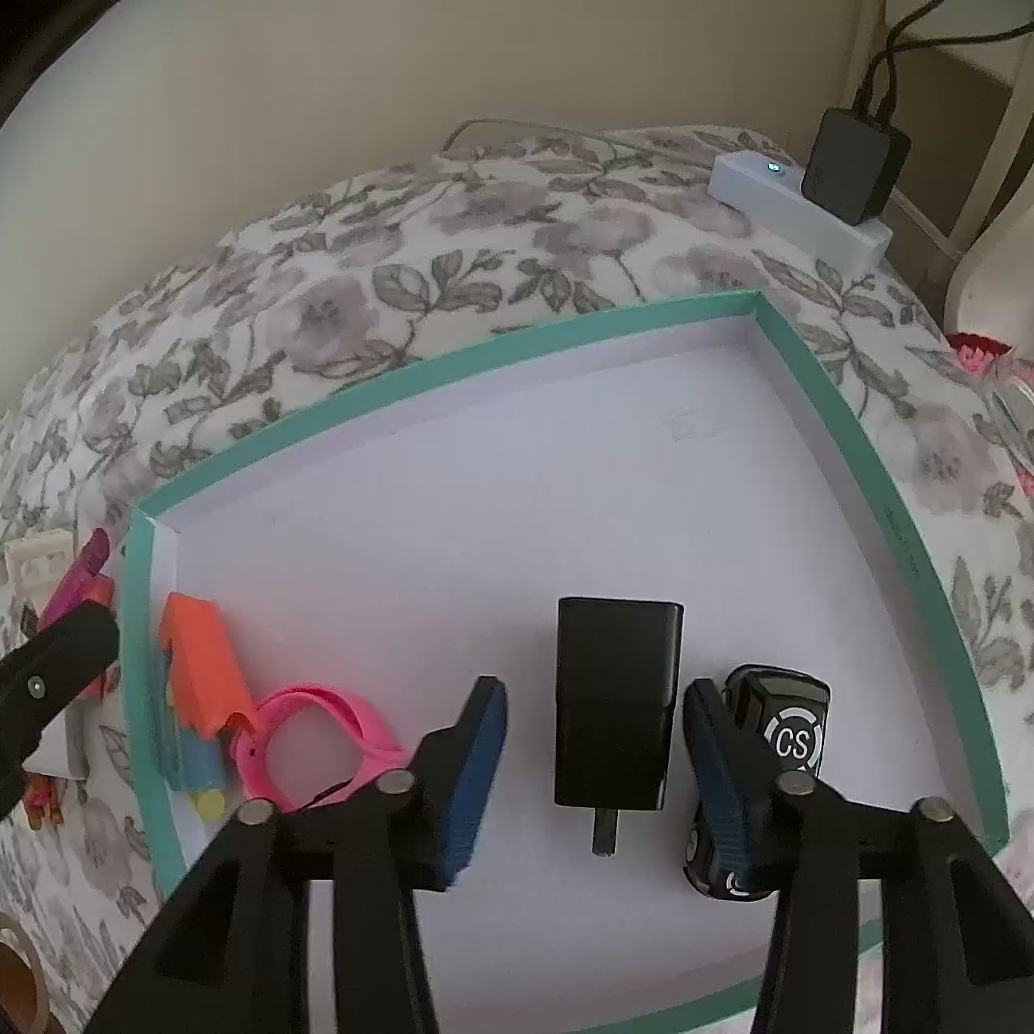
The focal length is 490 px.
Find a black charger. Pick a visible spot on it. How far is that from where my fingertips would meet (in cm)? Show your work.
Where the fingertips would meet: at (593, 695), depth ≈ 12.9 cm
Black charger: at (619, 647), depth ≈ 11.1 cm
Forward = object depth − fingertip depth = 11.1 − 12.9 = -1.8 cm
Right of the fingertips ≈ 0.6 cm
Down from the fingertips ≈ -1.6 cm
Distance = √(forward² + right² + down²) = √((-1.8)² + 0.6² + (-1.6)²) = 2.5 cm
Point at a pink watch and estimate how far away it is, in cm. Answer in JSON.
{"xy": [358, 716], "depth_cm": 13.1}
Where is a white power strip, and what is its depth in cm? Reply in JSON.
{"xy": [747, 180], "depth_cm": 22.0}
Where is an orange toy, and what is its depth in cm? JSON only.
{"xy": [207, 687], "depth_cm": 11.5}
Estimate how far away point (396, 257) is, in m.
0.23
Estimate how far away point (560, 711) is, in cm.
10.9
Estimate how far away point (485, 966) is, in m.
0.12
